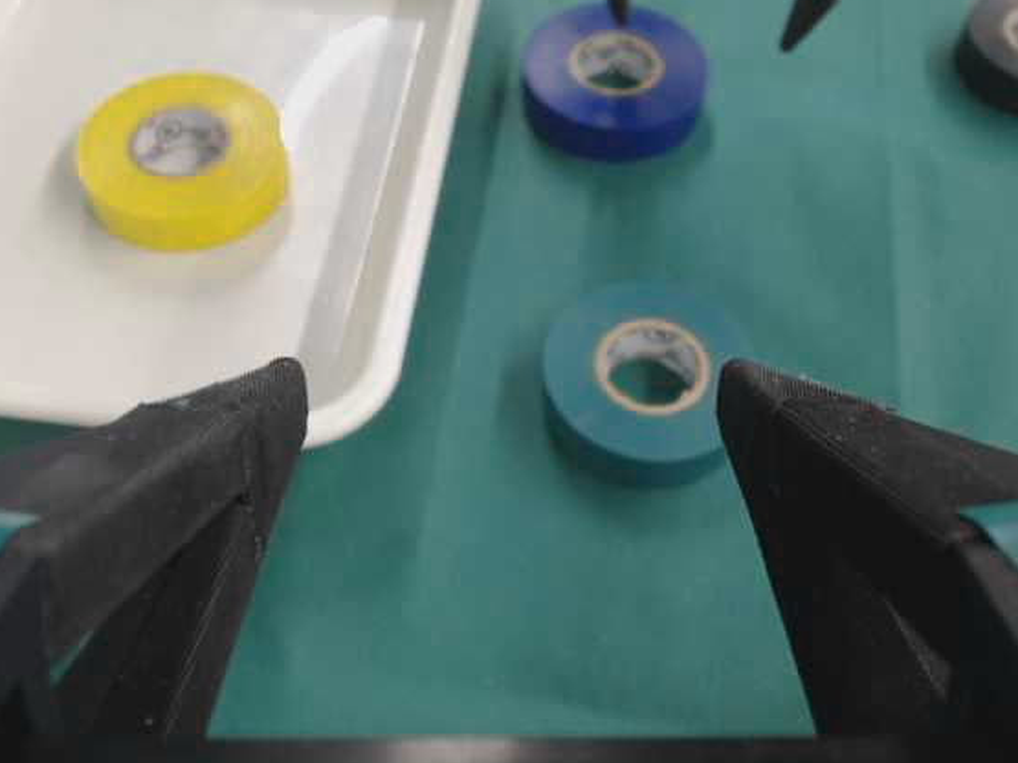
the yellow roll at column 182, row 169 physical width (centimetres)	7.0
depth of the yellow roll at column 182, row 169 (centimetres)	42.6
